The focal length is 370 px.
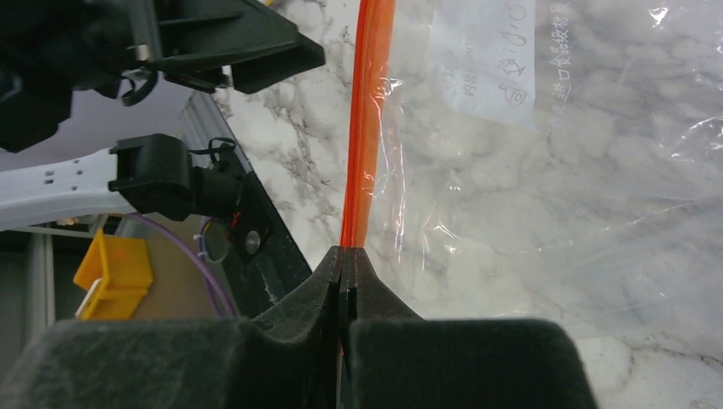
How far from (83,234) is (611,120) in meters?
2.766

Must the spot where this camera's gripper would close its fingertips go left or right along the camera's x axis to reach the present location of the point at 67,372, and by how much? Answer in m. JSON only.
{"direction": "left", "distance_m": 0.018}

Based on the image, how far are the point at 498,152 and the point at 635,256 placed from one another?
11.4cm

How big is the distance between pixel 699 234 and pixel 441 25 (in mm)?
258

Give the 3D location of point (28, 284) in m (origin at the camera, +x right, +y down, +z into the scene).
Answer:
(-1.939, 0.445, 2.109)

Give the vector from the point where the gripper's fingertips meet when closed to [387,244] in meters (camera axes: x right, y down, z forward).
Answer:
(0.028, 0.016, 0.190)

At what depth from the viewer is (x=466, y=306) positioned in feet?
0.921

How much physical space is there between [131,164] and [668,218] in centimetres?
47.3

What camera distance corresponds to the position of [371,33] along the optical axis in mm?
175

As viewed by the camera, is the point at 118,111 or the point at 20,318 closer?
the point at 118,111

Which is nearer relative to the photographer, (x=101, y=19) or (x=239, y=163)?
(x=101, y=19)

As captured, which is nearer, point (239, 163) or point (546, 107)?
point (546, 107)

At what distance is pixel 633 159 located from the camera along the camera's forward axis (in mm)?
228

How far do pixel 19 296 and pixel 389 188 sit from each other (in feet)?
8.760

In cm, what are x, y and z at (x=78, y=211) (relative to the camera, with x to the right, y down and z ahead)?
(-31.5, 0.5, 40.3)

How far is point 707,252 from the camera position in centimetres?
19.9

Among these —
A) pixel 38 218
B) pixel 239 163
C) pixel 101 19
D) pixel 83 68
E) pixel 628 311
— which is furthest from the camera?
pixel 239 163

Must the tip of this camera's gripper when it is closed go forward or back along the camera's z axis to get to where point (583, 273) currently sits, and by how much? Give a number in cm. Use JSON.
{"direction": "forward", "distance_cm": 8.6}

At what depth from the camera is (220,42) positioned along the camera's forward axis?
21.8 cm

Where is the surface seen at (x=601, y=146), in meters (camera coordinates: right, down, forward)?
(0.156, -0.039, 0.240)

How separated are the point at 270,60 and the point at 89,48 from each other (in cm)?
12.3

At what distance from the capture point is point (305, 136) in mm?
443

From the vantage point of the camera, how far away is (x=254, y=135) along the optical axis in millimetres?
519

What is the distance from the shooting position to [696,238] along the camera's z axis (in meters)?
0.203

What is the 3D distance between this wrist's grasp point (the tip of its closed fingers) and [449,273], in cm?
16.8

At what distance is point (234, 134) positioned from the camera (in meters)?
0.559

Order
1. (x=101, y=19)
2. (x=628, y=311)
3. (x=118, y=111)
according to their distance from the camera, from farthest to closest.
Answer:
(x=118, y=111) > (x=101, y=19) > (x=628, y=311)
